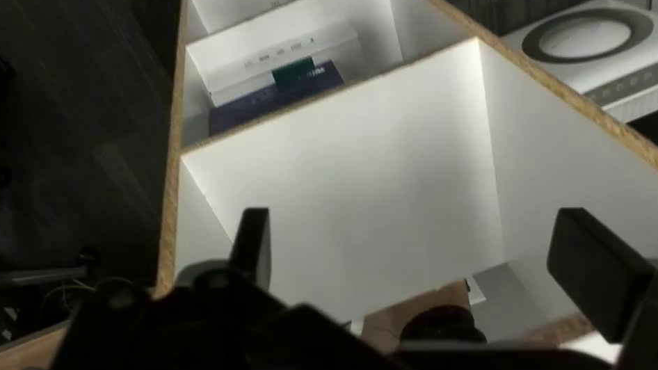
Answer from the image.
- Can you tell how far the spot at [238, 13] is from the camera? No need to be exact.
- 90 cm
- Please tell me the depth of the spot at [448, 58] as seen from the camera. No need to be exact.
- 46 cm
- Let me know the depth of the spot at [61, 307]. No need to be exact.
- 166 cm
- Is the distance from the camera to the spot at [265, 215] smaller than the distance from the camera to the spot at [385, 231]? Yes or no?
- yes
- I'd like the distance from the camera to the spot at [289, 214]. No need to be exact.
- 51 cm
